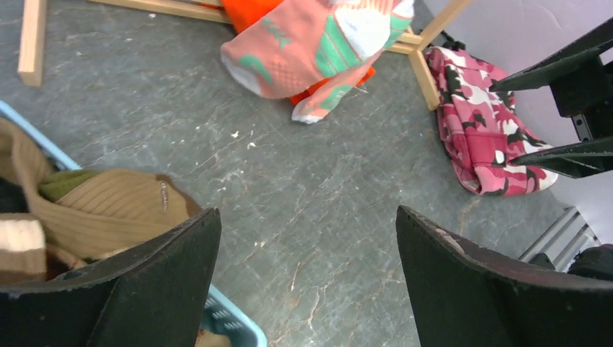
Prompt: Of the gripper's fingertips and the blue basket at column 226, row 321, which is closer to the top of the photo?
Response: The gripper's fingertips are nearer the top of the photo than the blue basket at column 226, row 321.

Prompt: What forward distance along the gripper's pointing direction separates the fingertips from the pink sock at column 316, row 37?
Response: The pink sock at column 316, row 37: 23.2 centimetres.

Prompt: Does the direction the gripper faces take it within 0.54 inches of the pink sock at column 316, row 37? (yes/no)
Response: no

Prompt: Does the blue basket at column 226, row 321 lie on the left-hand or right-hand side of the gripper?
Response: Left.

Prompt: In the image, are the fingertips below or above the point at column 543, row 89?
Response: In the image, the fingertips are below the point at column 543, row 89.

